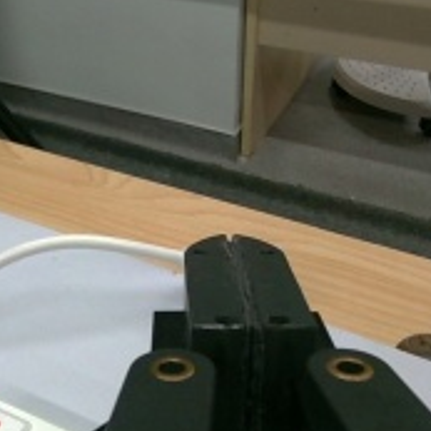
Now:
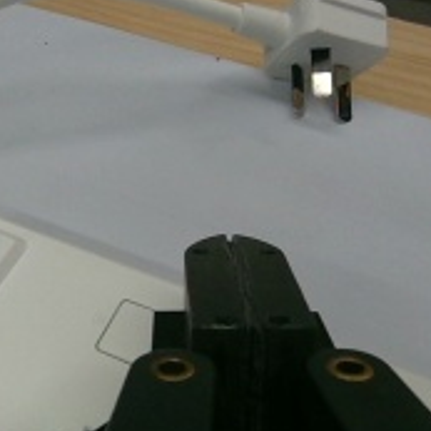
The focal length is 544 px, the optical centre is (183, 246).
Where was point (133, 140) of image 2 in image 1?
[110, 338]
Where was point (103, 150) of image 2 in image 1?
[88, 346]
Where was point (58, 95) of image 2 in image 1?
[60, 301]
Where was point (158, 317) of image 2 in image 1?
on the gripper
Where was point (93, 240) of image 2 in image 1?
[77, 415]
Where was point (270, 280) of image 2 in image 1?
on the gripper
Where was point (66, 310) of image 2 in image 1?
out of view
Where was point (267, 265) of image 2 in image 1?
on the gripper
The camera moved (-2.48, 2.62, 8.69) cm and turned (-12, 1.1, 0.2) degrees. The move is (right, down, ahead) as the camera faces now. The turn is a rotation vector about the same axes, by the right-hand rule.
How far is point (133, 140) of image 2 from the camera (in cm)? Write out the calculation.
In image 1: (110, 338)
Lens distortion: small
Without the rotation = (110, 338) rotated by (12, -1.1, -0.2) degrees = (100, 224)
Parallax in y = 224 − 140 = 84 px
Pixels from centre = 224 − 246 = -22 px
Depth = (focal length × move down − pixels from centre × move ahead) / parallax = (544 × 2.62 − (-22) × 8.69) / 84 = (1425.28 − (-191.18)) / 84 = 1616.46 / 84 = 19.2 cm
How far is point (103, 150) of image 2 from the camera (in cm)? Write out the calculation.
In image 1: (88, 346)
Lens distortion: small
Without the rotation = (88, 346) rotated by (12, -1.1, -0.2) degrees = (79, 231)
Parallax in y = 231 − 150 = 81 px
Pixels from centre = 231 − 246 = -15 px
Depth = (focal length × move down − pixels from centre × move ahead) / parallax = (544 × 2.62 − (-15) × 8.69) / 81 = (1425.28 − (-130.35)) / 81 = 1555.63 / 81 = 19.2 cm
